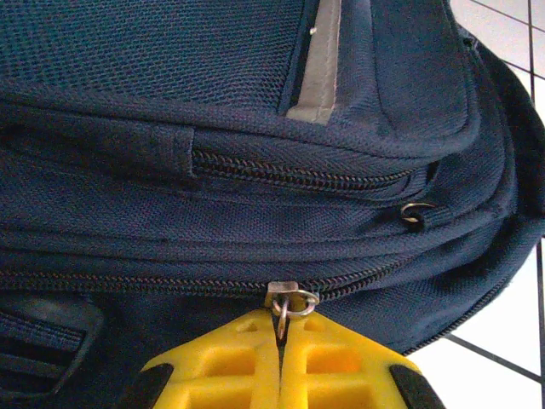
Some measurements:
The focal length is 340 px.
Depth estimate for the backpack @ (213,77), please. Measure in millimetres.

75 millimetres.

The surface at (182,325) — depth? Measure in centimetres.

9.5 centimetres.

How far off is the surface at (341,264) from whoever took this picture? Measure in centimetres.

8.7 centimetres.

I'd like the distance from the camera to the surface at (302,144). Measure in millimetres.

71 millimetres.

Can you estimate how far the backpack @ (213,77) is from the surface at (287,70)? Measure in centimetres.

2.0 centimetres.

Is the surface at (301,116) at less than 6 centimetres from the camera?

No.

